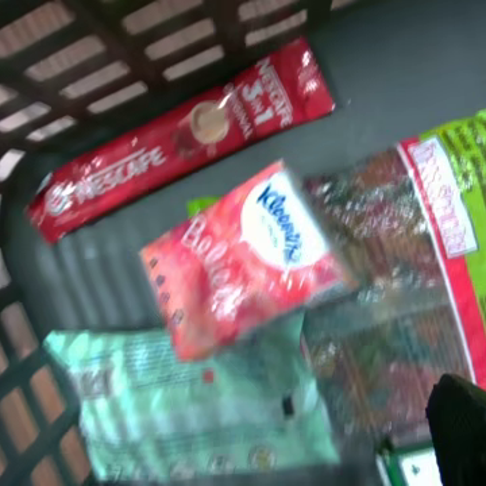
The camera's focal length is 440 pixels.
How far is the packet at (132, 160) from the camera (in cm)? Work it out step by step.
Real span ~ 15.4 cm
Edge pixels: (28, 209), (319, 73)
Apparent span = sqrt((319 - 28)**2 + (209 - 73)**2) = 321 px
Distance = focal length * real span / apparent span = 440 * 15.4 / 321 = 21.1 cm
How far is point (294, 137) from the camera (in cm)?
20.7
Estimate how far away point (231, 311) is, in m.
0.17
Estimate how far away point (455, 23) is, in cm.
19.0
